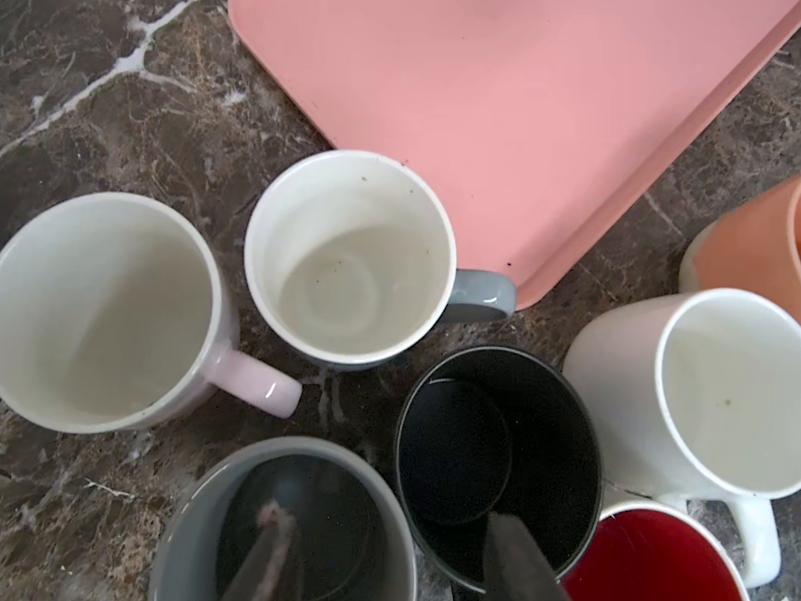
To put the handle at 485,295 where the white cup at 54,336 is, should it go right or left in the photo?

left

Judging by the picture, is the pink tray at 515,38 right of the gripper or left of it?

right

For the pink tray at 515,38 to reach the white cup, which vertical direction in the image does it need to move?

down

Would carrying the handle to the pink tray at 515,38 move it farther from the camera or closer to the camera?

farther

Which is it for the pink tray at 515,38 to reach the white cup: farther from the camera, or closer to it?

closer

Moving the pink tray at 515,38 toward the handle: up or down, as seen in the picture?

down

